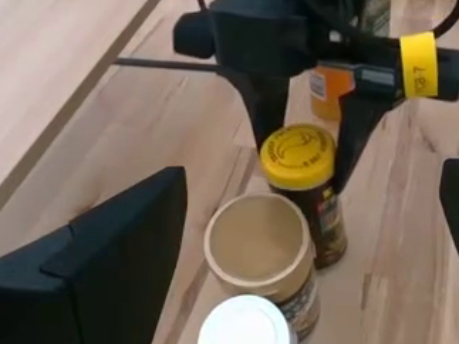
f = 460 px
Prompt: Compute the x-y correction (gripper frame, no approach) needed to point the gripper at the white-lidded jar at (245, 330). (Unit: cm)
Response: The gripper should go 2.3 centimeters left and 12.0 centimeters down.

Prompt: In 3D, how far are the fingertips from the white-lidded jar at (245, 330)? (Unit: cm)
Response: 14.3 centimeters away.

